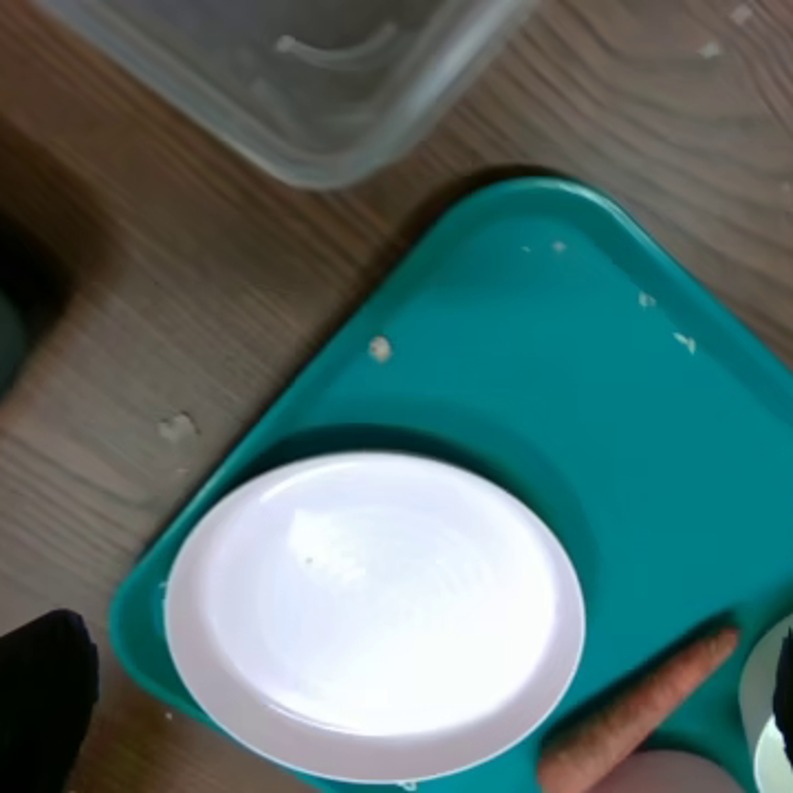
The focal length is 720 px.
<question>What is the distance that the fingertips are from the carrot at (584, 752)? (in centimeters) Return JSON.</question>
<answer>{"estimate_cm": 29.9}</answer>
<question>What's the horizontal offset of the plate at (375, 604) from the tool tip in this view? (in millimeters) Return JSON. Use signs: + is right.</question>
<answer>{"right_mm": -29}</answer>
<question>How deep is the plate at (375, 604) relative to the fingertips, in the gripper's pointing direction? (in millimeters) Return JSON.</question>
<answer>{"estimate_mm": 185}</answer>
